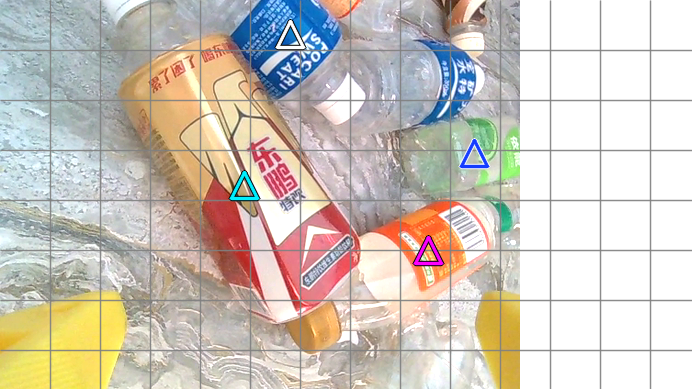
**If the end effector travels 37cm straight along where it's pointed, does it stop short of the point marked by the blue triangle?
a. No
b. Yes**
a

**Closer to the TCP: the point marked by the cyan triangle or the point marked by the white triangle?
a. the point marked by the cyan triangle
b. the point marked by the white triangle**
a

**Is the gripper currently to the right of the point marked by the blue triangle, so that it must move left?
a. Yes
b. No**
b

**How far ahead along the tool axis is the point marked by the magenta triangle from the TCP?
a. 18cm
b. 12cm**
b

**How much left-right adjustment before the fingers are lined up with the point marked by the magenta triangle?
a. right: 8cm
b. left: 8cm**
a

